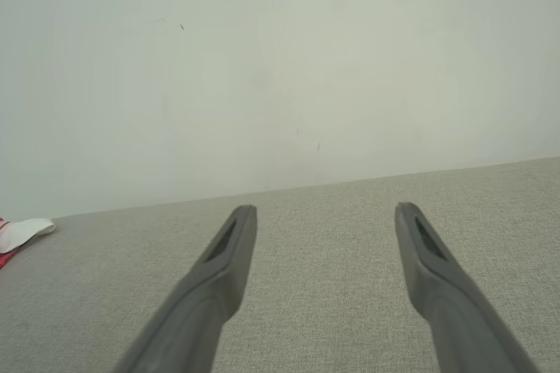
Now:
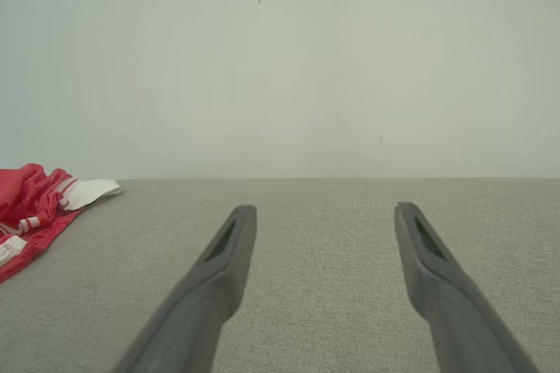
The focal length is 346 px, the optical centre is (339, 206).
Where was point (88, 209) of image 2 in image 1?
[20, 250]
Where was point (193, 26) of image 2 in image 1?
[118, 57]
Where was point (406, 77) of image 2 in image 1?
[331, 89]
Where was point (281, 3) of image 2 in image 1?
[203, 28]
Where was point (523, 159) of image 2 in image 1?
[448, 154]
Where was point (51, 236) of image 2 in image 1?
out of view
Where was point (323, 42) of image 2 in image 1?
[249, 63]
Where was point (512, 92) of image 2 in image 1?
[429, 94]
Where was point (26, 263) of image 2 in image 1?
out of view
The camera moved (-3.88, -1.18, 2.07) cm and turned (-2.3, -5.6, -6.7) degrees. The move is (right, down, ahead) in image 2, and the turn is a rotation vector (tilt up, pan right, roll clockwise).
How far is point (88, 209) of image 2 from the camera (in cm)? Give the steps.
Same point in image 1: (20, 250)
Lens distortion: too large to triangulate
Depth ≈ 49.0 cm
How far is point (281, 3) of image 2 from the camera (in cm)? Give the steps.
Same point in image 1: (203, 28)
Lens distortion: small
Without the rotation = (203, 28) rotated by (2.3, 5.6, 6.7) degrees = (260, 3)
Disparity in x = 260 - 281 = -21 px
Pixels from centre = 260 - 339 = -79 px
Depth = (focal length · move right - pixels from centre · move ahead) / disparity = (346 · (-3.88) - (-79) · 2.07) / (-21) = (-1342.48 - (-163.53)) / (-21) = -1178.95 / (-21) = 56.1 cm
